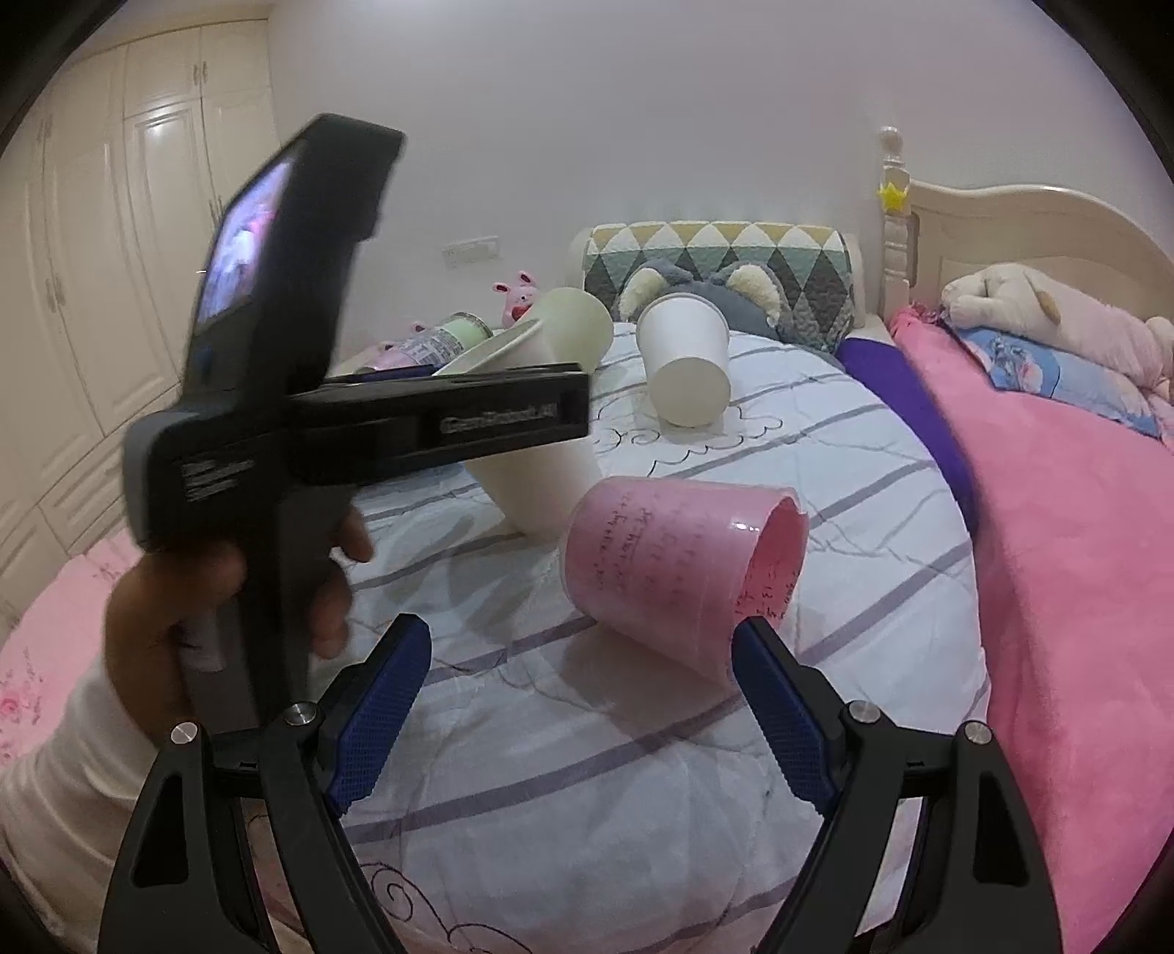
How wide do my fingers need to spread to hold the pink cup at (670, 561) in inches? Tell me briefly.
Best guess: 2.2 inches.
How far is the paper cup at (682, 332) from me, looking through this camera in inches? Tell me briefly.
Somewhere near 10.9 inches.
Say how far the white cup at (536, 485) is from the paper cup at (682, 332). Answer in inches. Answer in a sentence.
The distance is about 6.2 inches.
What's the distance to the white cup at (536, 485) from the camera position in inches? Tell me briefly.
Looks like 7.8 inches.
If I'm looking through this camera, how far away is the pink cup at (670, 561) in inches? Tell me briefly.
5.0 inches from the camera.
